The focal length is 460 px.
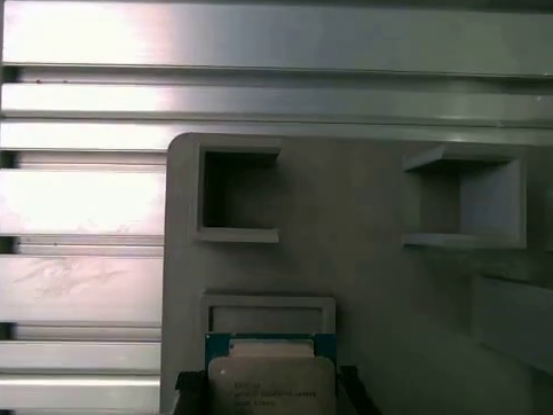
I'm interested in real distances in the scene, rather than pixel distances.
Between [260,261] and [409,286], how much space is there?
0.069 m

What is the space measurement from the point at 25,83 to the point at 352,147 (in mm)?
157

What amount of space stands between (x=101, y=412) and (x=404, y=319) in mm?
146

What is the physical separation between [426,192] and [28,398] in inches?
8.14

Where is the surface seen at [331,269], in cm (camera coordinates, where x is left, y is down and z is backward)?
(-2.5, 2.8, -20.8)

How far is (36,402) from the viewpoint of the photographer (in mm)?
200

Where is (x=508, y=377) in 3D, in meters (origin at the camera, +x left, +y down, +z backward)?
(-0.107, 0.078, -0.216)

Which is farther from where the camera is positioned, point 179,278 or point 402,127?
point 402,127

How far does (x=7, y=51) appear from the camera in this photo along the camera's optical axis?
8.02 inches

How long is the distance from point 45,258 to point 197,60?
0.117 metres

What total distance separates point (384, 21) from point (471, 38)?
4.3 cm

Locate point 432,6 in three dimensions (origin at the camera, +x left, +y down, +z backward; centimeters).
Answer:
(-7.6, -9.8, -22.7)

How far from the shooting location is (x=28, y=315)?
201 mm

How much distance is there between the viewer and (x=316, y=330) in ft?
0.640

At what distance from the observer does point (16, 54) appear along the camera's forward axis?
20.4 cm

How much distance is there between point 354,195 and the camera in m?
0.211

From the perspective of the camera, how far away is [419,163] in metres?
0.195

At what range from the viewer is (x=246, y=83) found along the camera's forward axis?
0.709 feet

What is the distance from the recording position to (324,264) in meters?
0.208
